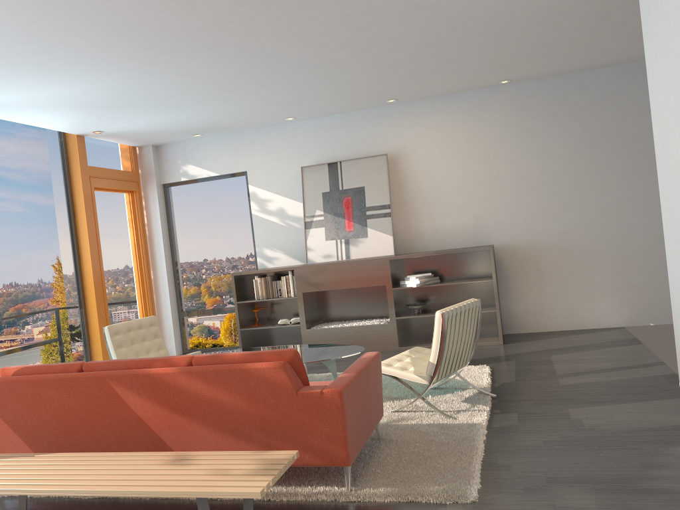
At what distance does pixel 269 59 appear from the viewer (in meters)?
5.40

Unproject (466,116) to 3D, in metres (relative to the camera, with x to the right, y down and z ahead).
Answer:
(1.62, -1.71, 7.56)

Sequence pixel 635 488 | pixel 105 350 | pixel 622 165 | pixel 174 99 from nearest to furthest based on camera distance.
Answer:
pixel 635 488 → pixel 174 99 → pixel 622 165 → pixel 105 350

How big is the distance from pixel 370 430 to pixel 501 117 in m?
5.05

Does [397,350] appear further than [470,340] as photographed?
Yes

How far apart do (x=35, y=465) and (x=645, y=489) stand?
10.7 feet

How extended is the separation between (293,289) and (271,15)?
157 inches

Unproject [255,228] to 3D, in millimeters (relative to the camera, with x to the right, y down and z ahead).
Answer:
(-1213, -302, 8439)

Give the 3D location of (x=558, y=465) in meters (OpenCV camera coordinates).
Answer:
(1.25, 1.23, 3.37)

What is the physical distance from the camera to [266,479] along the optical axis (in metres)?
2.73

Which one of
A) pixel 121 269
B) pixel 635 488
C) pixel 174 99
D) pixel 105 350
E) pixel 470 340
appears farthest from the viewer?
pixel 121 269

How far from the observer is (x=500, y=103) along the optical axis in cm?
744

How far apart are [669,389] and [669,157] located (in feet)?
6.52

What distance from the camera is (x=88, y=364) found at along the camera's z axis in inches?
143

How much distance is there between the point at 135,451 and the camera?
356 cm

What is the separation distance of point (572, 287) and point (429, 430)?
4.02 meters

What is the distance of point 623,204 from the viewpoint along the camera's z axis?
710cm

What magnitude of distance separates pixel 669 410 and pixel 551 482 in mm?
1456

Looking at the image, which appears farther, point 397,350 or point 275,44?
point 397,350

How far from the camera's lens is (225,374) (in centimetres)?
326

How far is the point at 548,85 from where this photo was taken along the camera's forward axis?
728 centimetres

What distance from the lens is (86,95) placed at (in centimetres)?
586

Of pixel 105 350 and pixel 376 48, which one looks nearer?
pixel 376 48
